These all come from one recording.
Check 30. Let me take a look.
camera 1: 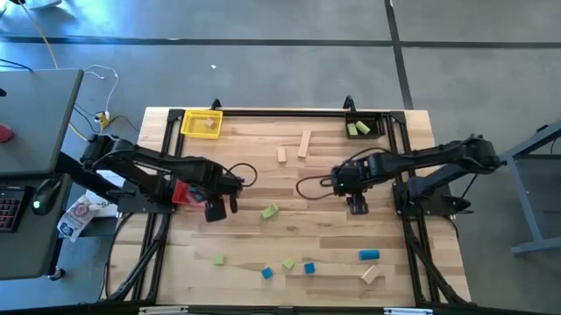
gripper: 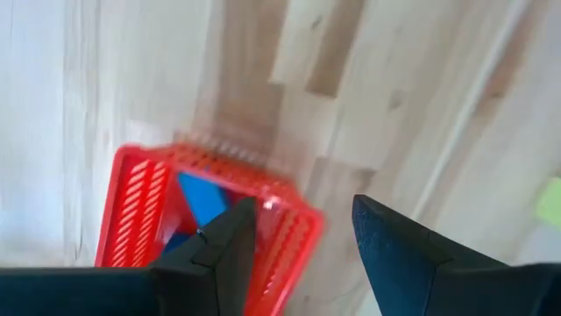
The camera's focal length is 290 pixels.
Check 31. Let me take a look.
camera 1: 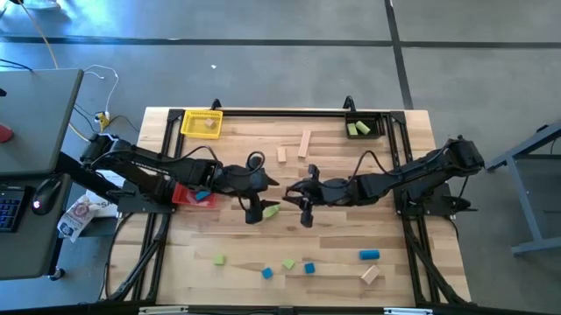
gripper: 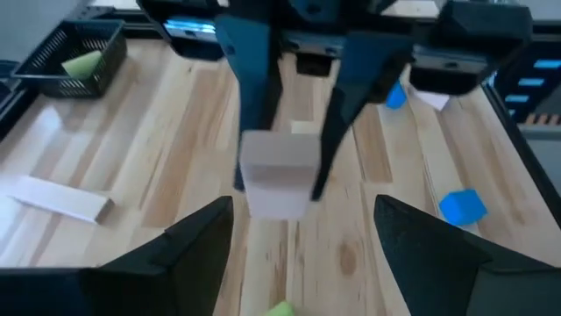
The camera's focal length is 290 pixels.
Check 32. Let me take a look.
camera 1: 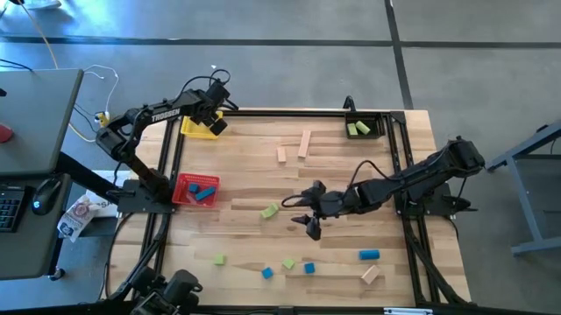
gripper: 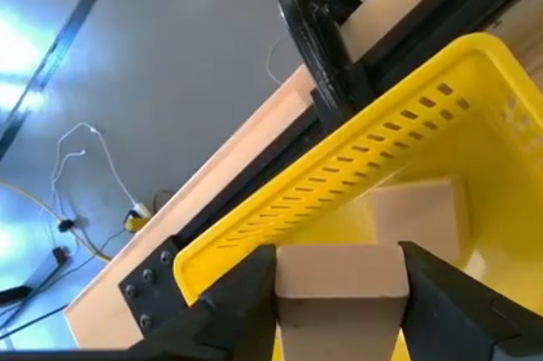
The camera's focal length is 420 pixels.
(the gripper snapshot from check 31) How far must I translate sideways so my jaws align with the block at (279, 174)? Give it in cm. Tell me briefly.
Best guess: 1cm left.

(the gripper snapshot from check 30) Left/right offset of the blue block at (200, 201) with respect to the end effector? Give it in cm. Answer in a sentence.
It's 6cm left.

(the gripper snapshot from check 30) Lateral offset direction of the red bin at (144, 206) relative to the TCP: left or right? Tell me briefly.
Left for the red bin at (144, 206).

